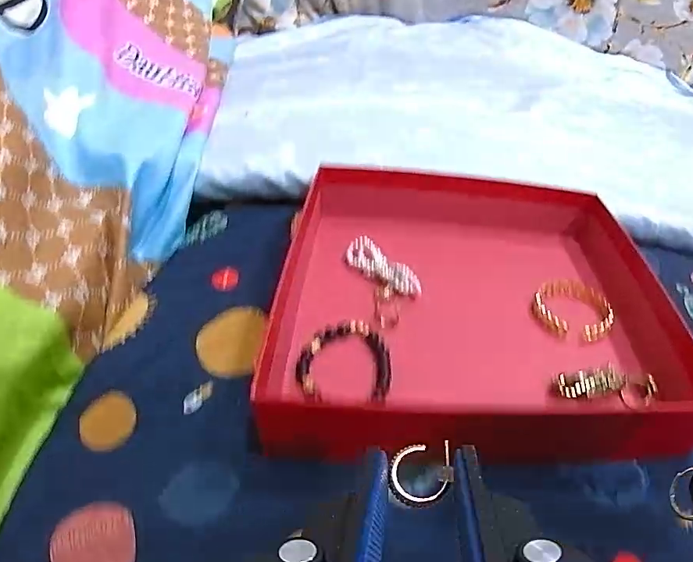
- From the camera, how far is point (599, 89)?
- approx. 789 mm
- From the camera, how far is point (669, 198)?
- approx. 421 mm
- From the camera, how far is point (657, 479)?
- approx. 202 mm
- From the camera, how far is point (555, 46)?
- approx. 931 mm
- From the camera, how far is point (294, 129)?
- approx. 469 mm
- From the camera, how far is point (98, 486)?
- approx. 203 mm
